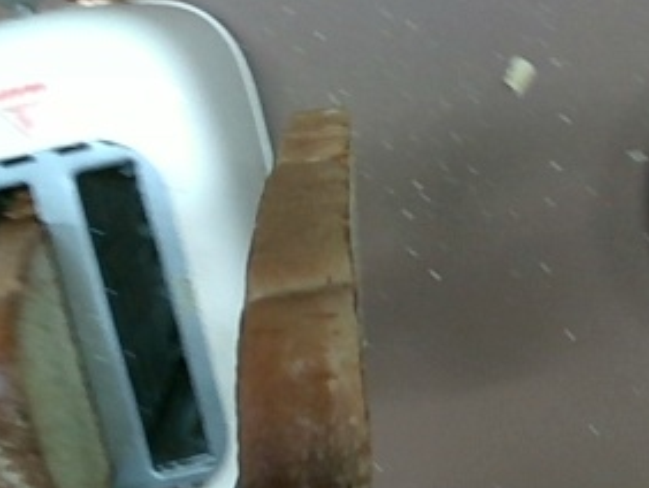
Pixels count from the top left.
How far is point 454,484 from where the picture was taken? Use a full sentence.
From where the picture was taken, point 454,484 is about 55.5 cm away.
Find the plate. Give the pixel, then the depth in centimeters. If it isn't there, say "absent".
absent
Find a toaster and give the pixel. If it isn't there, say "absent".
56,93
